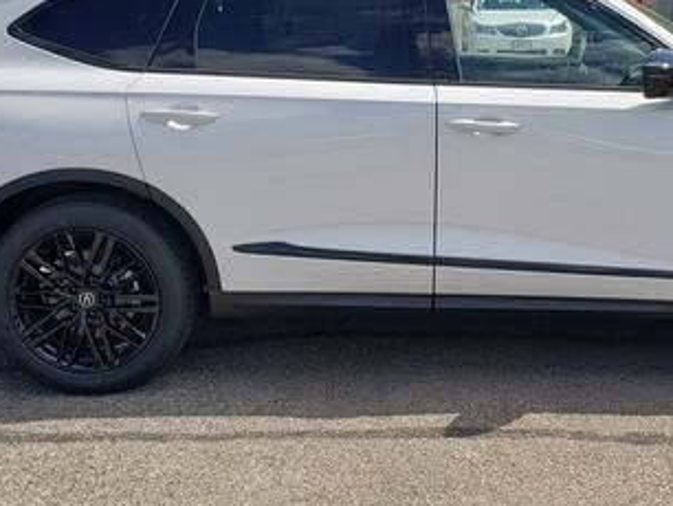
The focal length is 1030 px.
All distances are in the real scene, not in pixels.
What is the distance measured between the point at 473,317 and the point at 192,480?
75.8 inches

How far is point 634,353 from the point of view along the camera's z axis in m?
4.68

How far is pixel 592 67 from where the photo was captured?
4.06m

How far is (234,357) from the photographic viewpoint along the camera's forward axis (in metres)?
4.84

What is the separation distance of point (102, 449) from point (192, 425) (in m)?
0.35

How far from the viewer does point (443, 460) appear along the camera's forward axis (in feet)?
12.2

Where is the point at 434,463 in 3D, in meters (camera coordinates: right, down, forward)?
(0.35, 0.74, 3.71)

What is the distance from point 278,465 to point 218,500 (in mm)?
293

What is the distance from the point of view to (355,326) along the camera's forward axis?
5.15 metres

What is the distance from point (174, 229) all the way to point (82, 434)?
87 centimetres

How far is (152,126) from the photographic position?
4.18 m

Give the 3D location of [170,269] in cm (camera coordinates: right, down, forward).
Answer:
(-67, 6, 431)

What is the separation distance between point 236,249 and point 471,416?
116 centimetres

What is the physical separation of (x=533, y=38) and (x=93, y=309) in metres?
2.12

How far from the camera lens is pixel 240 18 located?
4267 mm

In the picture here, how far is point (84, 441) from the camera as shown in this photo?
4.04 metres

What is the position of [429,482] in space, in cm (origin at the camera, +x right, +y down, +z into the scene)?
(32, 78, 357)

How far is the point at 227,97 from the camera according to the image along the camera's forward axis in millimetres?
4145
